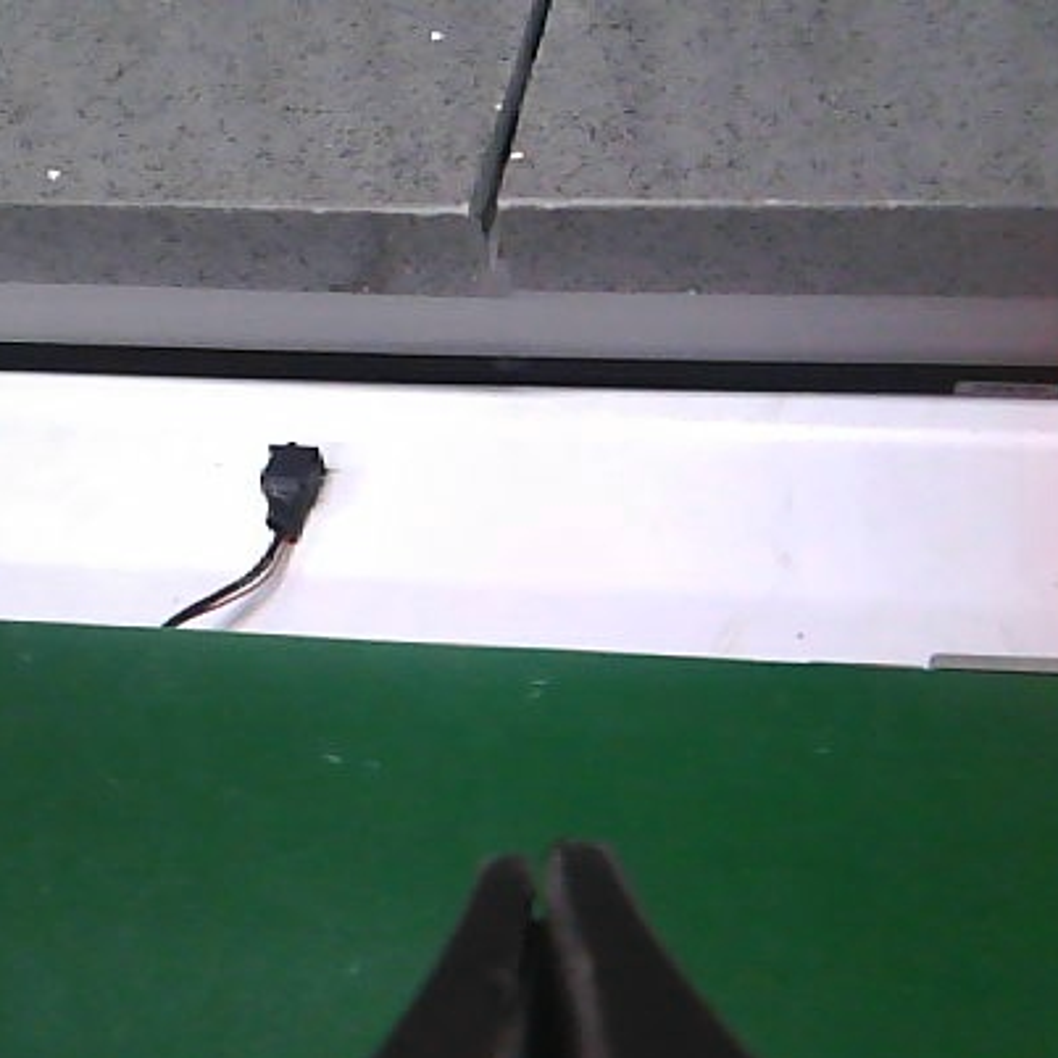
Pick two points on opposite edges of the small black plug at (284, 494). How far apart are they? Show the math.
Real span ~ 3.7 cm
Edge pixels: (271, 530), (304, 447)
Span in pixels = sqrt((304 - 271)**2 + (530 - 447)**2) = 89 px
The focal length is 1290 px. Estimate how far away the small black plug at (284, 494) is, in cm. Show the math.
Depth = focal length * real span / span in pixels = 1290 * 3.7 / 89 = 53.6 cm
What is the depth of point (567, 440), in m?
0.518
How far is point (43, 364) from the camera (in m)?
0.579
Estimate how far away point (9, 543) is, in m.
0.517
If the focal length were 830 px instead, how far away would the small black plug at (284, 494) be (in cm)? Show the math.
Depth = focal length * real span / span in pixels = 830 * 3.7 / 89 = 34.5 cm
